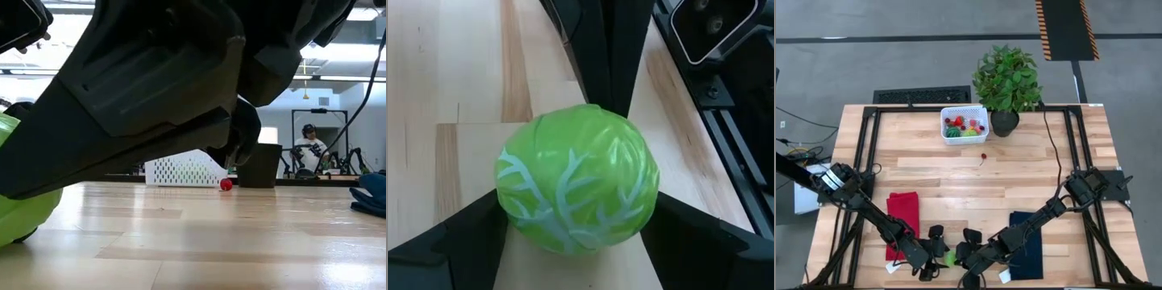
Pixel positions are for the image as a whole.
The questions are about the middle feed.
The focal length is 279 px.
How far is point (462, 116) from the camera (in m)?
0.131
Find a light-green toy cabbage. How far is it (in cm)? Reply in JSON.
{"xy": [577, 192], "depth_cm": 7.5}
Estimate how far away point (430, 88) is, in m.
0.135
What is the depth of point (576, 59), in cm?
9.3
